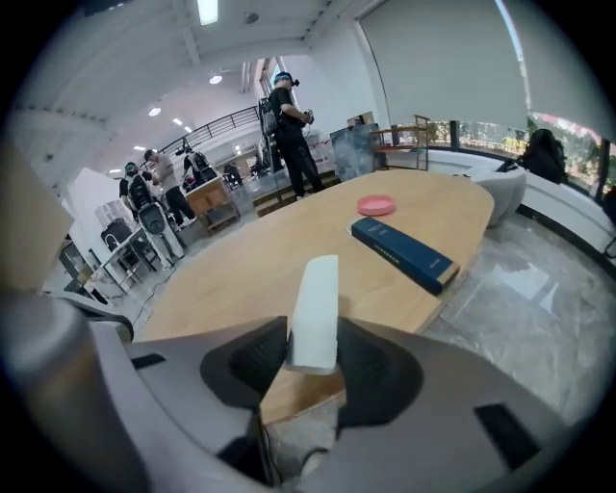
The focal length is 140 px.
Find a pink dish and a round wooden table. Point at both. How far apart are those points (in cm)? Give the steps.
Pink dish: at (376, 206), depth ≈ 30.2 cm
Round wooden table: at (251, 259), depth ≈ 28.9 cm
Difference in the image plane ≈ 29.4 cm
Depth difference = 30.2 − 28.9 = 1.3 cm
Total distance = √(difference in the image plane² + depth difference²) = √(29.4² + 1.3²) = 29.4 cm
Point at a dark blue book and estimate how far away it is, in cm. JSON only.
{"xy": [405, 253], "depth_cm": 16.1}
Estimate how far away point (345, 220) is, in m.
0.309
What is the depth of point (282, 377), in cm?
10.8
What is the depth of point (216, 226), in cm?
216.7
